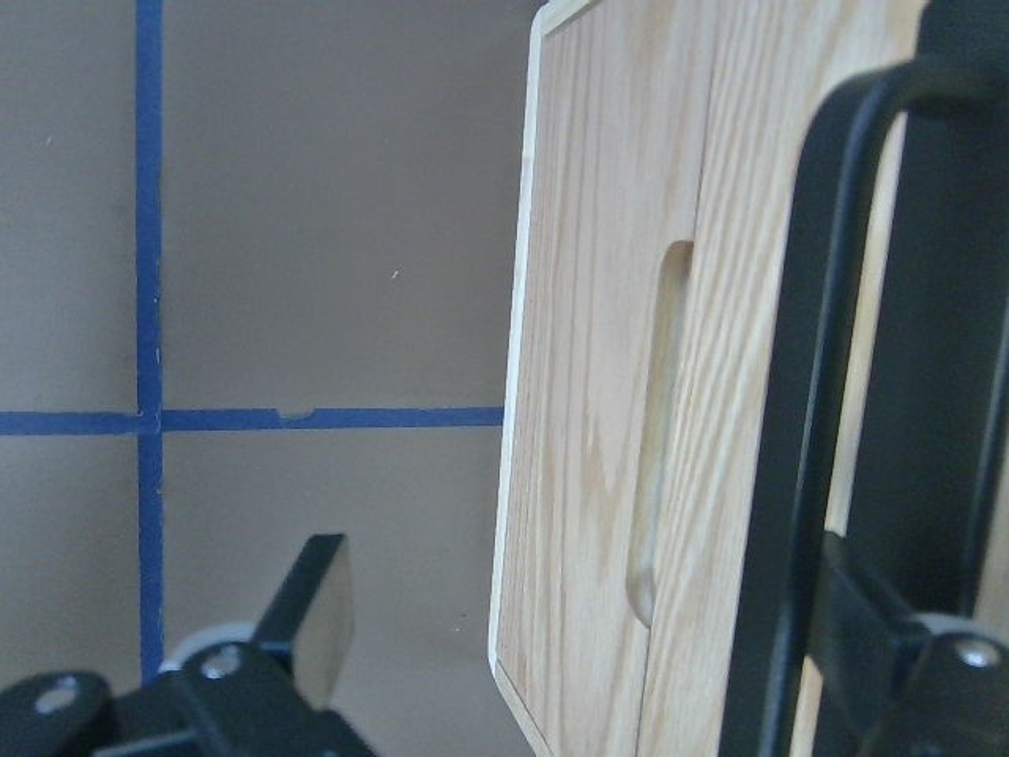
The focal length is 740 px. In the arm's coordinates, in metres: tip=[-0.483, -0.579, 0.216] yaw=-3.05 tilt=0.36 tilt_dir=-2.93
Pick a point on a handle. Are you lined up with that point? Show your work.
Handle: pixel (789, 475)
Where the gripper would land: (396, 389)
Gap right in the picture ≈ 0.025 m
Gap up in the picture ≈ 0.027 m (measured parallel to the ground, though from here the point appears below the landing spot)
Picture right, in the arm's axes = (cos(yaw), sin(yaw)) = (cos(-3.05), sin(-3.05)) = (-0.996, -0.091)
Picture up, in the arm's axes = (-sin(yaw), cos(yaw)) = (0.091, -0.996)
Move = gap right × picture right + gap up × picture up = 0.025 × (-0.996, -0.091) + 0.027 × (0.091, -0.996) = (-0.022, -0.029) m
Target = tip + move = (-0.483, -0.579) + (-0.022, -0.029) = (-0.505, -0.608) m
Distance to move = √((-0.022)² + (-0.029)²) = 0.036 m
Lined up (within 0.02 m)? 0.036 ≥ 0.02, so no
